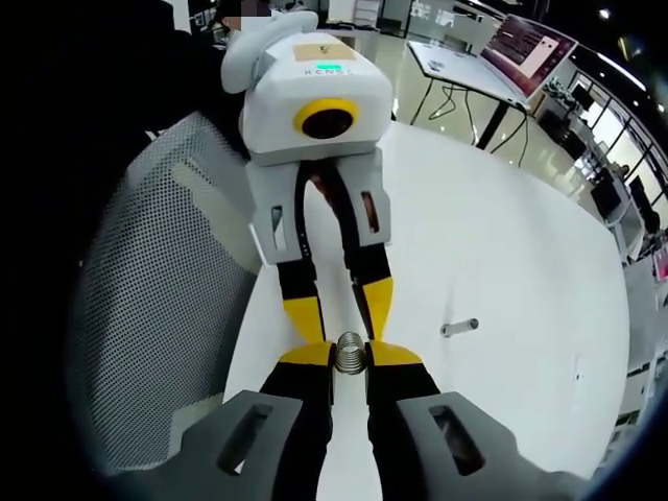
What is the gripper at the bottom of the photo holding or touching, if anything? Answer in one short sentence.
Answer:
It is holding a small coiled metal spring between its yellow fingertips.
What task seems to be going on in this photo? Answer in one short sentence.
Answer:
Two grippers seem to be handling a small metal spring over a white table.
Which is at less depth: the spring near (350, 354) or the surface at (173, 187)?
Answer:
spring near (350, 354)
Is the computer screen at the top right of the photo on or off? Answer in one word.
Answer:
On
